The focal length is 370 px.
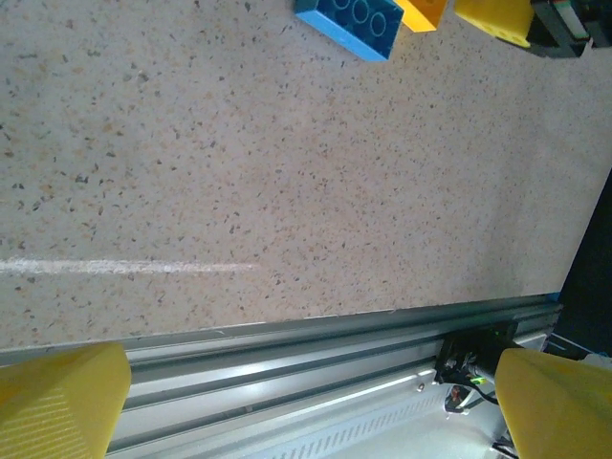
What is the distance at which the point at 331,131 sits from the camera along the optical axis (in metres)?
0.254

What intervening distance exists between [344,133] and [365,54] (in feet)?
0.173

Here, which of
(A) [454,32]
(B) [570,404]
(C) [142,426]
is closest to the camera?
(B) [570,404]

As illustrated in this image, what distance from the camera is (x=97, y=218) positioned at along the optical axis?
184 mm

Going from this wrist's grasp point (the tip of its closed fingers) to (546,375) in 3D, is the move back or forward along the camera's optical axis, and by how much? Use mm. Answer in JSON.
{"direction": "back", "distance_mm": 19}

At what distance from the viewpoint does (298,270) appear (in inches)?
10.86

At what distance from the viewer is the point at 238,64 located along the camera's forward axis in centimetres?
20.2

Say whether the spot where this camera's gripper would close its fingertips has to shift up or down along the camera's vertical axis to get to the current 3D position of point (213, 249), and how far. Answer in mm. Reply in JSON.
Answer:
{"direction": "up", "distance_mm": 22}

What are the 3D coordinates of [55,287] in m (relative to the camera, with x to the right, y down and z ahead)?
(-0.124, 0.029, 0.182)

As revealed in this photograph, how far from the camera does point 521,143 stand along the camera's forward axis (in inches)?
16.63

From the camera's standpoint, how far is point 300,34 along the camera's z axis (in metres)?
0.219

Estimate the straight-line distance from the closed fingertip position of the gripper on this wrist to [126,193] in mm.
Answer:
143

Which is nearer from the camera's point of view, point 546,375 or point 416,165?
point 546,375

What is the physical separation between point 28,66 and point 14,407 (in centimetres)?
14.7

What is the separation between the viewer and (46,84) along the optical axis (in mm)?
156

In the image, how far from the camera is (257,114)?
218 mm

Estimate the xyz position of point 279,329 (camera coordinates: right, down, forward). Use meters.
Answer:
(-0.020, 0.079, 0.291)

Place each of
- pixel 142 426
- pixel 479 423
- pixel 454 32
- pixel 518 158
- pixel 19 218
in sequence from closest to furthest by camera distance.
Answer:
pixel 19 218
pixel 142 426
pixel 454 32
pixel 518 158
pixel 479 423

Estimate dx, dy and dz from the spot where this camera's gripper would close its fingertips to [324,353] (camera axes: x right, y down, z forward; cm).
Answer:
(1.5, 7.5, 23.2)

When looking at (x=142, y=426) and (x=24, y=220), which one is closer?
(x=24, y=220)

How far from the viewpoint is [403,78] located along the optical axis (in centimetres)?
27.9

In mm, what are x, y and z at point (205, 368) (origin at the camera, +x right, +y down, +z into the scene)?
(-70, 97, 257)

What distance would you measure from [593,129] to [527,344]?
0.373m

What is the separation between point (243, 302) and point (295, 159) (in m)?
0.103

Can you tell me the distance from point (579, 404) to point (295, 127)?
20.3 cm

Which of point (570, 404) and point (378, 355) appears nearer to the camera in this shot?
point (570, 404)

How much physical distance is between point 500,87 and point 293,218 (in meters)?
0.261
